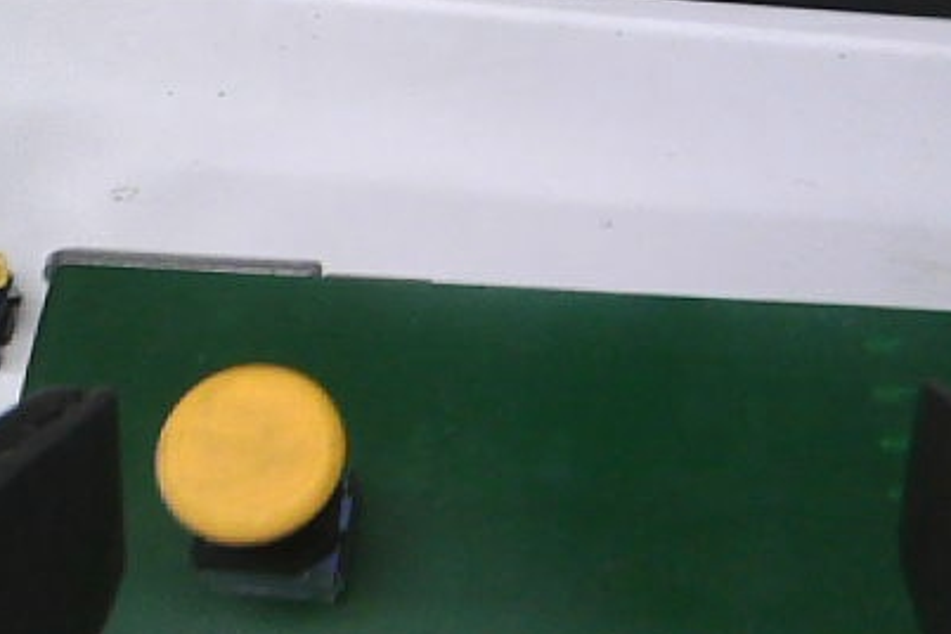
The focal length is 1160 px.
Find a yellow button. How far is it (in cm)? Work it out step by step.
Position in the image: (254, 438)
Edges: (157, 455), (344, 455)
Size in the image = 344 - 157 = 187 px
Actual size ≈ 3.9 cm
Depth = focal length * actual size / size in the image = 1160 * 3.9 / 187 = 24.2 cm
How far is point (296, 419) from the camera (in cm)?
25.5
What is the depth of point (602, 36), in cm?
48.7
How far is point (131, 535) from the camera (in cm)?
29.7
